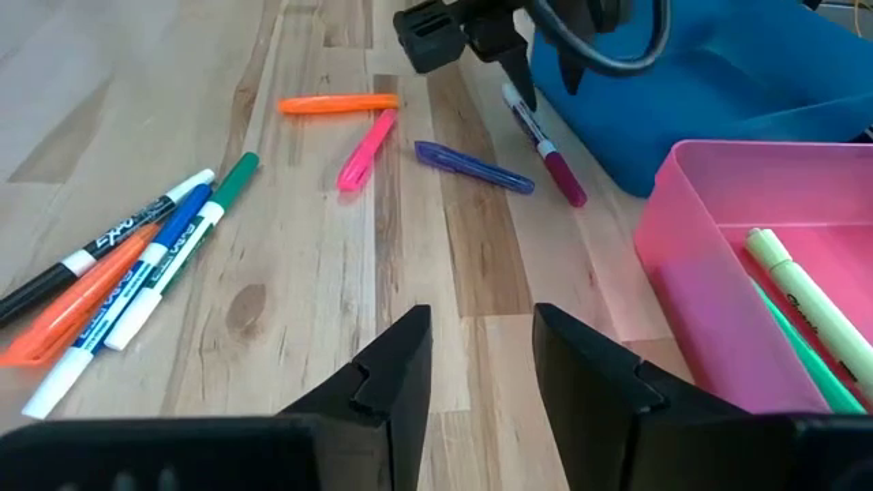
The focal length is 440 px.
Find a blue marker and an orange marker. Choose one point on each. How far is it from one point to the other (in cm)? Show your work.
Blue marker: pixel (71, 366), depth ≈ 19.1 cm
Orange marker: pixel (41, 343), depth ≈ 19.6 cm
Gap in the image plane ≈ 2.0 cm
Depth gap = 19.6 − 19.1 = 0.5 cm
Total distance = √(gap in the image plane² + depth gap²) = √(2.0² + 0.5²) = 2.1 cm
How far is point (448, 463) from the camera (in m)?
0.193
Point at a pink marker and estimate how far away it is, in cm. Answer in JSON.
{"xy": [356, 171], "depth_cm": 28.5}
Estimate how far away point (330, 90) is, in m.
0.348
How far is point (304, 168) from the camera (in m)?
0.292
